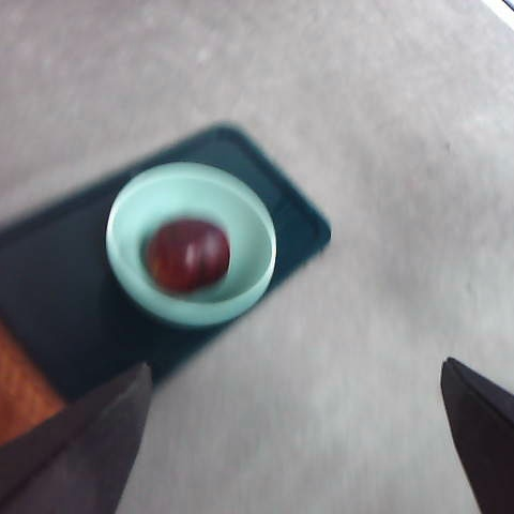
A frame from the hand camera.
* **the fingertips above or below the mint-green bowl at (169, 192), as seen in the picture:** below
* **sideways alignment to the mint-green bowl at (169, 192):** left 102 mm
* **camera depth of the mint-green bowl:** 382 mm
